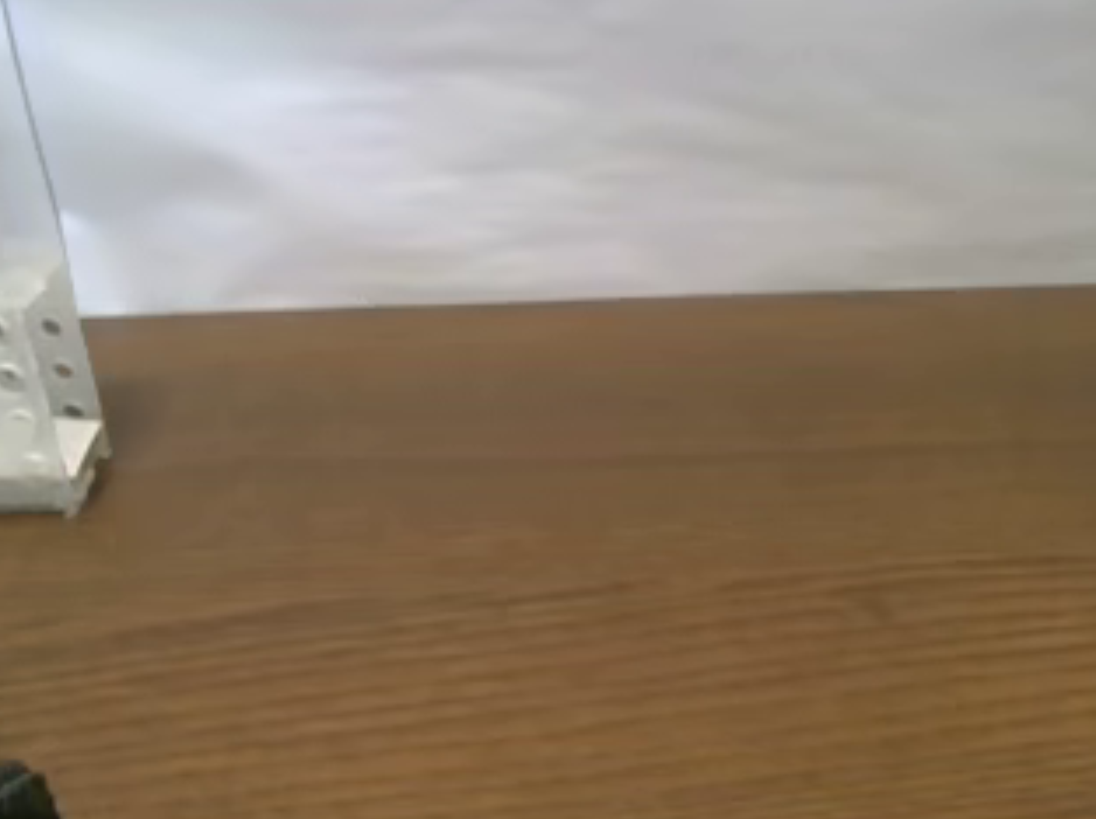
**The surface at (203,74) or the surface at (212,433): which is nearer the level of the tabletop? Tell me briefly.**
It's the surface at (212,433).

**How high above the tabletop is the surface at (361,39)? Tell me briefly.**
It's 5.4 inches up.

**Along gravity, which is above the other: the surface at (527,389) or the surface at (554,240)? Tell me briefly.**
The surface at (554,240) is higher.

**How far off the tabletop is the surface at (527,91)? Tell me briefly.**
It's 4.4 inches up.

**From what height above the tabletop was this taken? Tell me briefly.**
It's 9.9 inches up.

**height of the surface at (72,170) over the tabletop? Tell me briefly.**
Its height is 3.0 inches.

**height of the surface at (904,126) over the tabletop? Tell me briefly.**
Its height is 3.6 inches.

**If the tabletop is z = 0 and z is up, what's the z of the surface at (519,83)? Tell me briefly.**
It's 4.5 inches up.

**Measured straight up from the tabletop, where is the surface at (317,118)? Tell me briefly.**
Its height is 3.9 inches.

